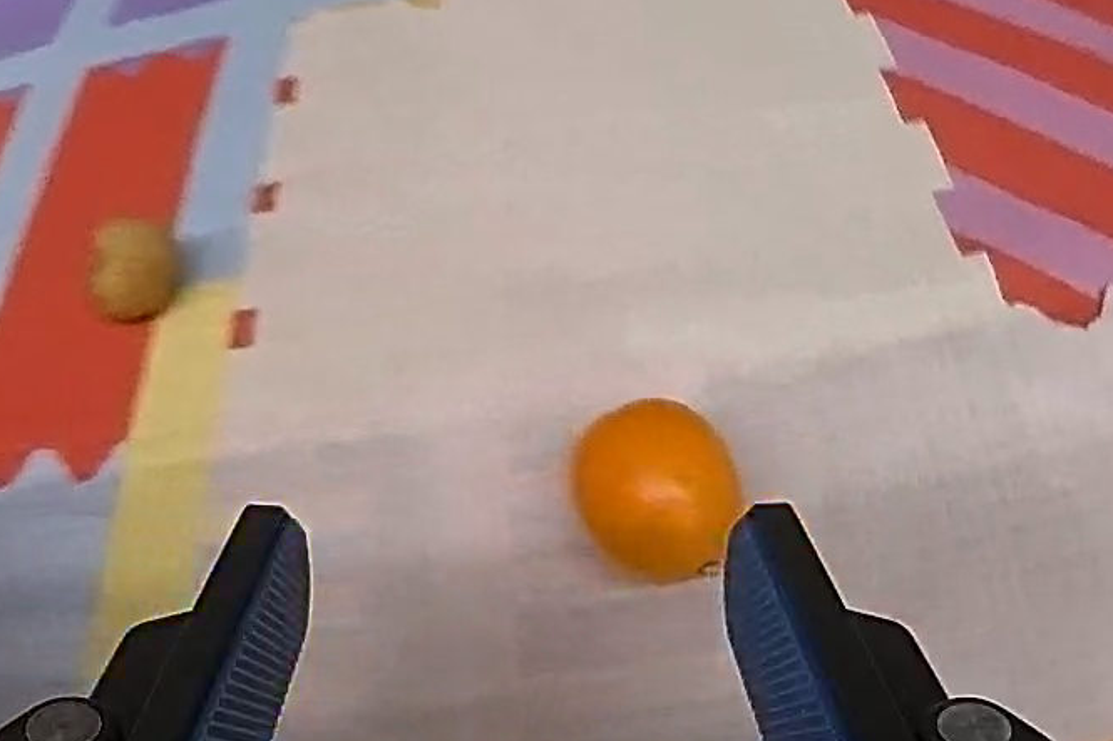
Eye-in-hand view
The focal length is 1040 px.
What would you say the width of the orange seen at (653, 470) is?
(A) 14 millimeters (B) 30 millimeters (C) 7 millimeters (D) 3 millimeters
B

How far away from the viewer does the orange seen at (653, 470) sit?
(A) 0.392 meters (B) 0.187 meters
B

